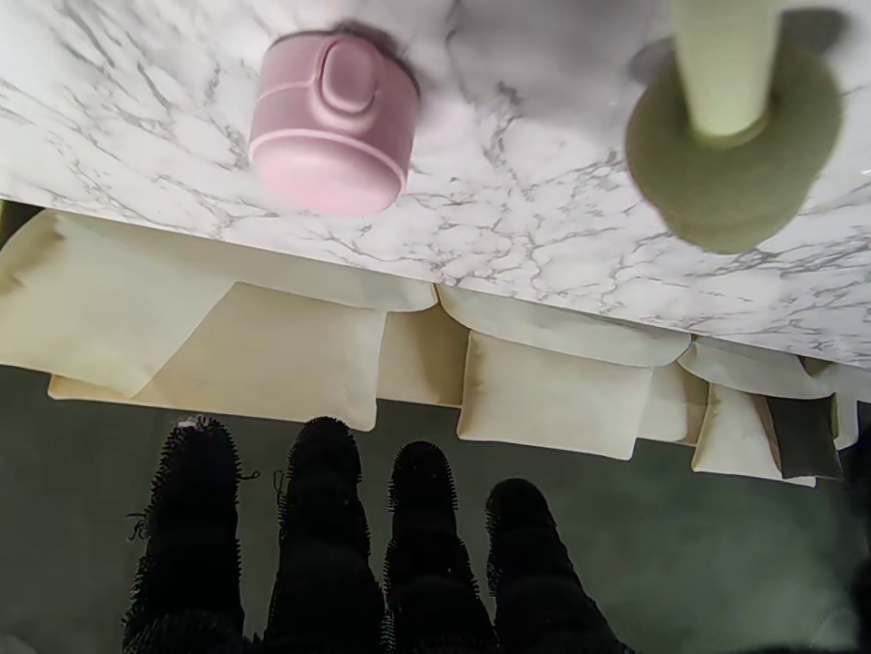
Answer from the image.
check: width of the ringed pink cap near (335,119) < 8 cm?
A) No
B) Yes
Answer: B
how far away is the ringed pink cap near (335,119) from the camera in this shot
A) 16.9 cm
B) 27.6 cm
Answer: A
